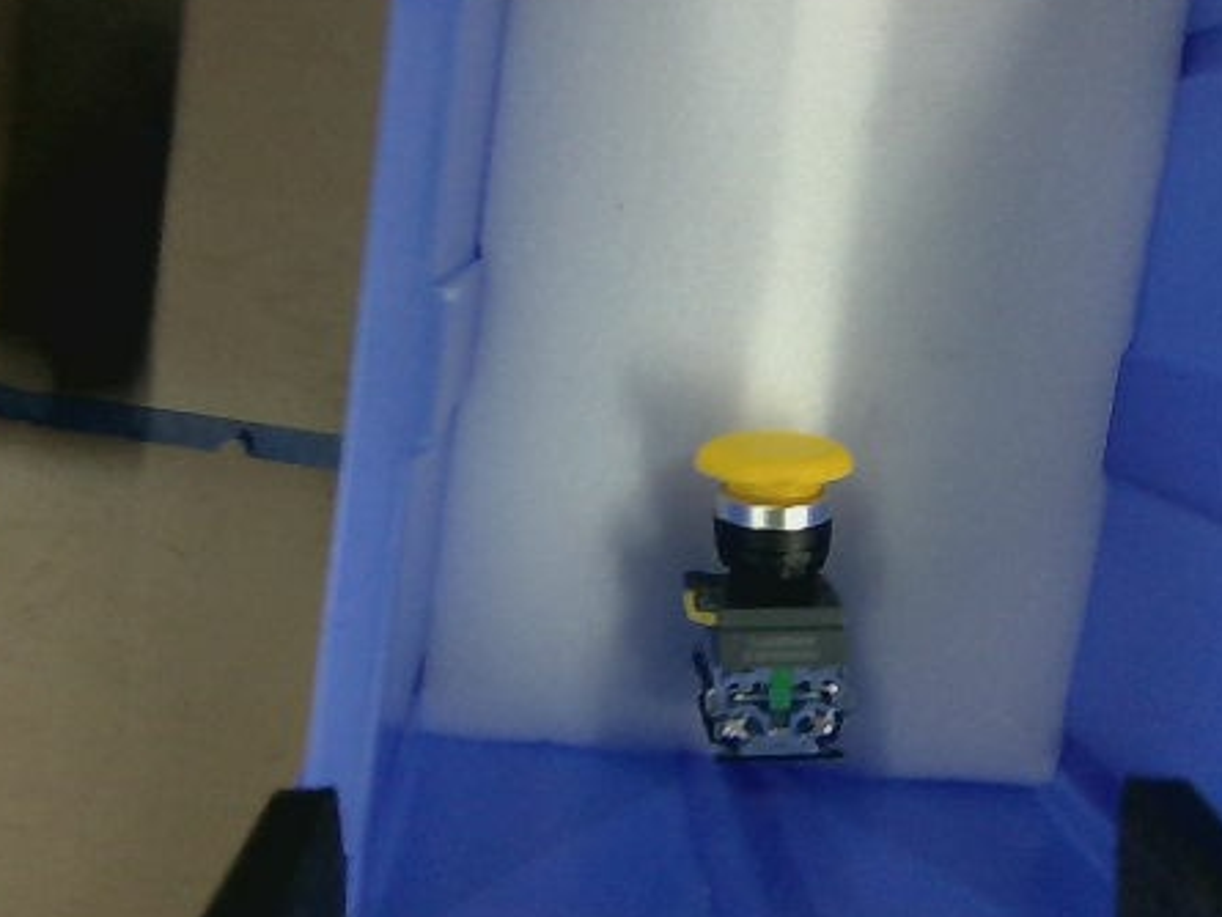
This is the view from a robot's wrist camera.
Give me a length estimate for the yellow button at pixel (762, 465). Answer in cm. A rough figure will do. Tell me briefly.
I make the yellow button at pixel (762, 465) about 4 cm.
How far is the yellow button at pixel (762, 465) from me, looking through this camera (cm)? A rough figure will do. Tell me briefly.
The depth is 31 cm.
